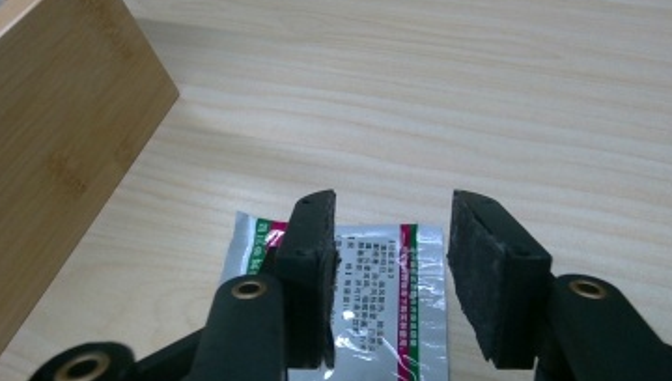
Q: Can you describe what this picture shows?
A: Two black gripper fingers reach over a shiny silver packet with printed text and coloured stripes, with a brown wooden object at the upper left.
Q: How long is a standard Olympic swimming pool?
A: A standard Olympic swimming pool is 50 metres long.
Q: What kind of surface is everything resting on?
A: Everything is on a pale surface with a light wood grain.
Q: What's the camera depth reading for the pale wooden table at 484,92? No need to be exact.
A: About 0.20 meters from the camera.
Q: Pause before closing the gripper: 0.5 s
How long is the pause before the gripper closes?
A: 0.5 seconds
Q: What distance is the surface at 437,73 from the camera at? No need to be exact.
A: 0.21 meters or so.
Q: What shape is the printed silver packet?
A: The silver packet is roughly rectangular.
